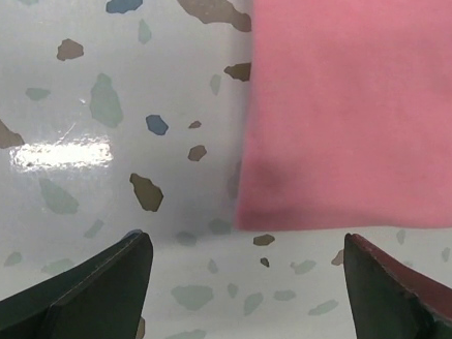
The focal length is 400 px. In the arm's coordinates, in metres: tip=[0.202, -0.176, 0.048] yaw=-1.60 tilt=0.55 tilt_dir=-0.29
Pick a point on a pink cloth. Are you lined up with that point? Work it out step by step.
Pink cloth: pixel (423, 51)
Going straight down, the gripper lands at: (235, 202)
Gap right in the picture ≈ 0.085 m
Gap up in the picture ≈ 0.069 m
Picture right, in the arm's axes = (cos(yaw), sin(yaw)) = (cos(-1.60), sin(-1.60)) = (-0.029, -1.000)
Picture up, in the arm's axes = (-sin(yaw), cos(yaw)) = (1.000, -0.029)
Move = gap right * picture right + gap up * picture up = 0.085 * (-0.029, -1.000) + 0.069 * (1.000, -0.029) = (0.067, -0.087) m
Target = tip + move = (0.202, -0.176) + (0.067, -0.087) = (0.269, -0.263) m
Distance to move = sqrt(0.067^2 + (-0.087)^2) = 0.110 m
Lined up (within 0.02 m)? 0.110 >= 0.02, so no
